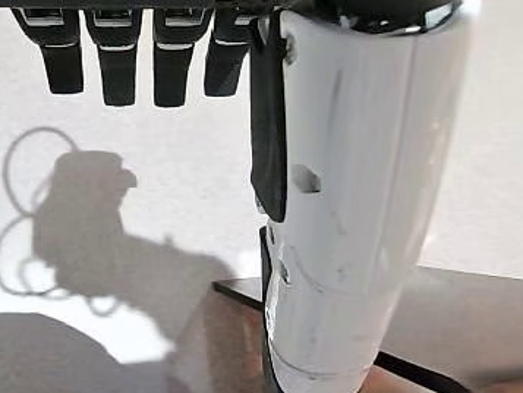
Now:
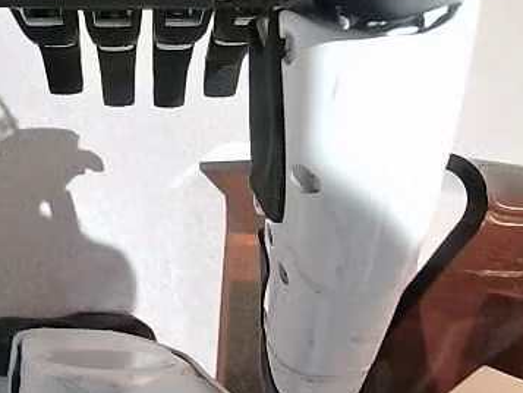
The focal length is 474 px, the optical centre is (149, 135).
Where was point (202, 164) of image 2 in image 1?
[217, 286]
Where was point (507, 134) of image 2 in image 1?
out of view
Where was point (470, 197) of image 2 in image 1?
out of view
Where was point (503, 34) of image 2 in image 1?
out of view
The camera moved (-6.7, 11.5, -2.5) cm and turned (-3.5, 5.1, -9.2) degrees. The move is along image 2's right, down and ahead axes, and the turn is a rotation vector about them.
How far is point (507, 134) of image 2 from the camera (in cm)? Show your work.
In image 1: out of view, so can't triangulate
Depth ≈ 80.3 cm
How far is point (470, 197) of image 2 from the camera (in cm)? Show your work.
In image 1: out of view, so can't triangulate
Depth ≈ 26.5 cm
